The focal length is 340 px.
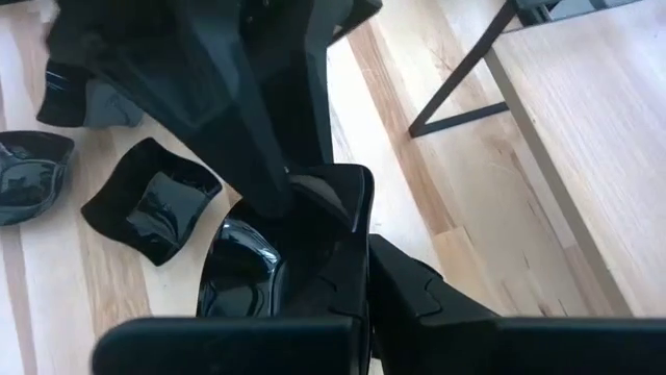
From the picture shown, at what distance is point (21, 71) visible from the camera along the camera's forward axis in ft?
1.10

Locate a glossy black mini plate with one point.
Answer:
(241,273)

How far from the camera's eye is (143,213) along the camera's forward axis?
0.972 feet

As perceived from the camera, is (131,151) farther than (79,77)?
No

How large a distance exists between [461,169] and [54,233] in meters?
0.39

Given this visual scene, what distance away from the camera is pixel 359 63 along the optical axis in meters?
0.38

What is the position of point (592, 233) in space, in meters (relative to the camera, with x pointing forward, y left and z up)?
(0.193, -0.150, -0.026)

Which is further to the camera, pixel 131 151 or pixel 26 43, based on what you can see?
pixel 26 43

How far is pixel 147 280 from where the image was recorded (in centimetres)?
29.5

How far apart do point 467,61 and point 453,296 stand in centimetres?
22.2

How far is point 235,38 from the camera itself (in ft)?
0.31

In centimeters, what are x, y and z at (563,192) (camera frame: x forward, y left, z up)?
(20.1, -13.9, -0.2)

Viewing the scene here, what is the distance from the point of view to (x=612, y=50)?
9.12 inches

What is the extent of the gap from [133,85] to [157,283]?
0.806 feet

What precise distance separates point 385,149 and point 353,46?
130mm

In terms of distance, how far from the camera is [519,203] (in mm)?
354

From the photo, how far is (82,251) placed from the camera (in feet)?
0.97
